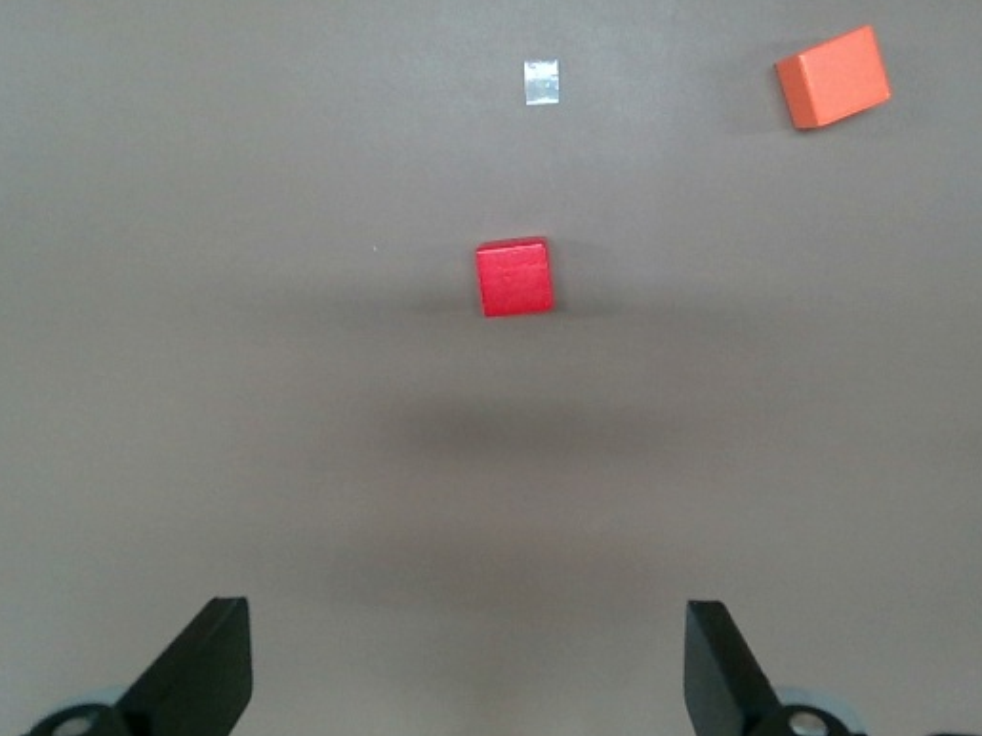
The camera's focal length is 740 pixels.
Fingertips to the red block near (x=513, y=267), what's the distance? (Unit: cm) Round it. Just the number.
37
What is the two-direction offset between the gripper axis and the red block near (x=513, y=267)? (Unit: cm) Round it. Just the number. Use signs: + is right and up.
1, 8
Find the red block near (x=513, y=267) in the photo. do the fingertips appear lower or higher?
lower
